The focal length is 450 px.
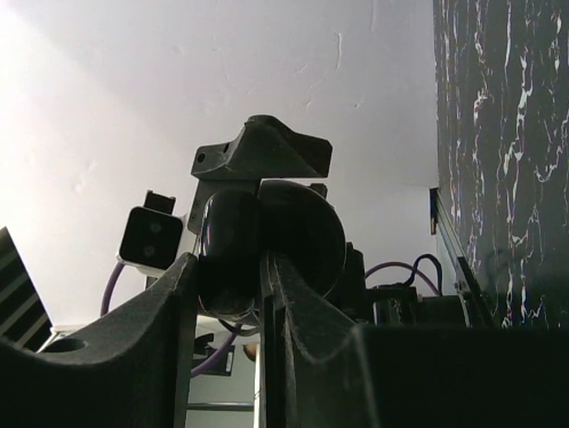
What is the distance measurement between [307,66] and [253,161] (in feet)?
1.745

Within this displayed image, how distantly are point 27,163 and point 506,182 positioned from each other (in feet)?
2.905

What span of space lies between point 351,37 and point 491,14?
34.9cm

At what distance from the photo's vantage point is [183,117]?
0.813m

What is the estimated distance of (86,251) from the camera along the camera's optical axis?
3.222 ft

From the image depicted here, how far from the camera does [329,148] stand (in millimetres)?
272

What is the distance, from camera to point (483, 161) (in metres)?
0.473

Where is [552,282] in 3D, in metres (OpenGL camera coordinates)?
(0.185, -0.047, -0.322)

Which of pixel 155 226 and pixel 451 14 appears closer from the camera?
pixel 155 226

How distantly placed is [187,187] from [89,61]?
29.1cm

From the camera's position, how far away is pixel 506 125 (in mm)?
387

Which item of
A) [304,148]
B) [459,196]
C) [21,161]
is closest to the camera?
[304,148]

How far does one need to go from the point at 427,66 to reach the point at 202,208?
547 mm

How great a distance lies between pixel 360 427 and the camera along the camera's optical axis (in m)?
0.040

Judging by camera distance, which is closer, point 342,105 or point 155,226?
point 155,226

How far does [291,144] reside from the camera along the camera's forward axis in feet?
0.764

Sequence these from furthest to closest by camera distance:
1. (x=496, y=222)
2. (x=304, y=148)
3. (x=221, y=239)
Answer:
(x=496, y=222) > (x=304, y=148) > (x=221, y=239)

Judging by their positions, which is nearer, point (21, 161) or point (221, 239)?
point (221, 239)

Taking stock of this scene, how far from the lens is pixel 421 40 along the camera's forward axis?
707 mm

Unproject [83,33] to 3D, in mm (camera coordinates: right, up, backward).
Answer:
(-355, 319, -765)

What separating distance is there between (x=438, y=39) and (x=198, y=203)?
1.619ft

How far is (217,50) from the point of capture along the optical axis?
75.3cm

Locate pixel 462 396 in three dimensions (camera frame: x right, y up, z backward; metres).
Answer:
(0.012, -0.013, -0.032)
